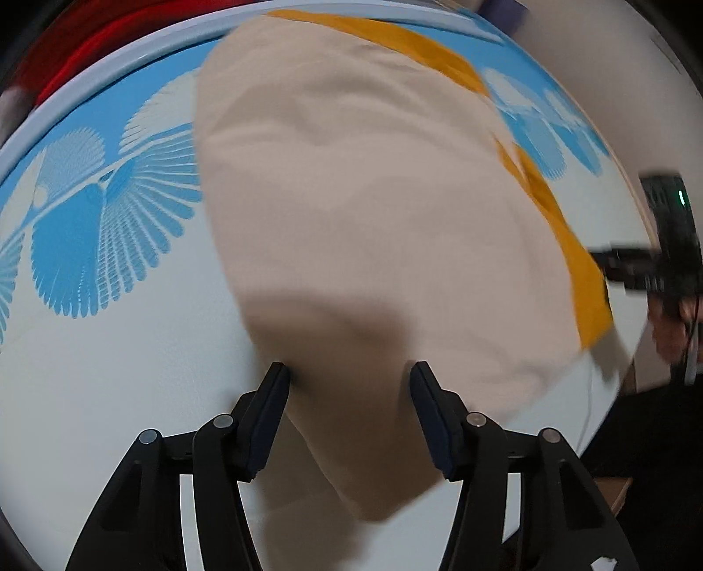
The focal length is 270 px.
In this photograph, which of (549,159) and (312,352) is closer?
(312,352)

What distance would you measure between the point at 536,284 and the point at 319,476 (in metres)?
0.20

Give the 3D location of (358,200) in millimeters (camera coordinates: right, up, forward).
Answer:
(4, 50, 134)

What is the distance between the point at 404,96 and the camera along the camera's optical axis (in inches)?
6.02

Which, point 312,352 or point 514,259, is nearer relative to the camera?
point 312,352

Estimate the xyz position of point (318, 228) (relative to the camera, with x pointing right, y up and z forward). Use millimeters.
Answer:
(-16, 34, 130)

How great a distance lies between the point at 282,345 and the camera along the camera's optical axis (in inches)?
5.06

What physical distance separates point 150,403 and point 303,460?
0.12 metres

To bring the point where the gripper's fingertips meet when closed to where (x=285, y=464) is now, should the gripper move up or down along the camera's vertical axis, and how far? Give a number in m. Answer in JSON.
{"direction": "down", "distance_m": 0.080}

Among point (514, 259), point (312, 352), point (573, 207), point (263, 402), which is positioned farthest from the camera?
point (573, 207)

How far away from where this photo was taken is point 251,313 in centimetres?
13.1

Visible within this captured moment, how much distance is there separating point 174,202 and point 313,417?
187 mm

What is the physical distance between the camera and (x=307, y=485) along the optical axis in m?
0.16

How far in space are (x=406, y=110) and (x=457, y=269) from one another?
0.12 meters

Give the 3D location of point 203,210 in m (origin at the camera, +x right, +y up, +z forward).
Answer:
(-0.110, 0.065, 0.174)

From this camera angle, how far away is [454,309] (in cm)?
13.6

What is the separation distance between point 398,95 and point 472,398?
20.5cm

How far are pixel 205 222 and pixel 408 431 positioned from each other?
18.8 centimetres

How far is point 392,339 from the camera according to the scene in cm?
12.8

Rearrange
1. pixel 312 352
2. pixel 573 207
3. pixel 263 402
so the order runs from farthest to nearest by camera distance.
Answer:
pixel 573 207
pixel 312 352
pixel 263 402

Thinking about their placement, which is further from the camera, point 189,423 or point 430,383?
point 189,423

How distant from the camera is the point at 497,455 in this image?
0.06 m

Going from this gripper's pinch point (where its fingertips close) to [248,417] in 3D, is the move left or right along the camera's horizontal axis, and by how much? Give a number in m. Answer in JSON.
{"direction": "left", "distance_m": 0.033}

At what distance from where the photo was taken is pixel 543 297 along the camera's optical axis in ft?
0.50

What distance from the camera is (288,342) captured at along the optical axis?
12.8cm

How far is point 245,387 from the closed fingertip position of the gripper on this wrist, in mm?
72

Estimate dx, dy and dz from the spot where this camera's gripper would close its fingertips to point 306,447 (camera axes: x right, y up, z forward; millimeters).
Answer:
(-30, -67, 32)
